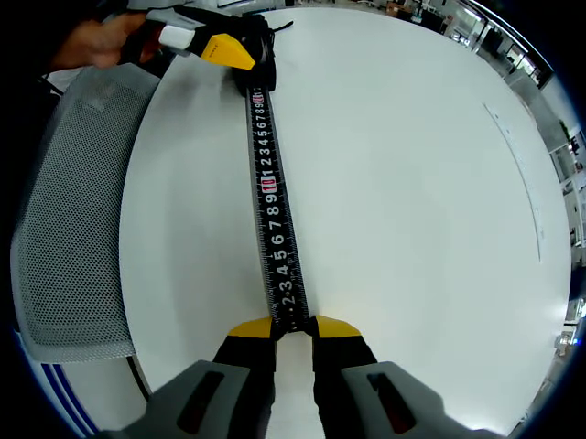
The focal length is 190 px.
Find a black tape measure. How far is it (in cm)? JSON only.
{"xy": [279, 258], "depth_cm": 11.9}
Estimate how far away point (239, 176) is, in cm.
15.3
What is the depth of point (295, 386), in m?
0.116
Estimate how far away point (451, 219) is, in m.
0.137
